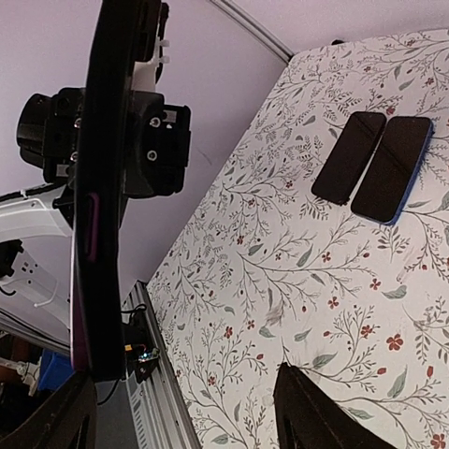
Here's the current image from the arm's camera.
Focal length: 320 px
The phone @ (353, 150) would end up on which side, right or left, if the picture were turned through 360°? Right
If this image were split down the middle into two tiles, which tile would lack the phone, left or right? Left
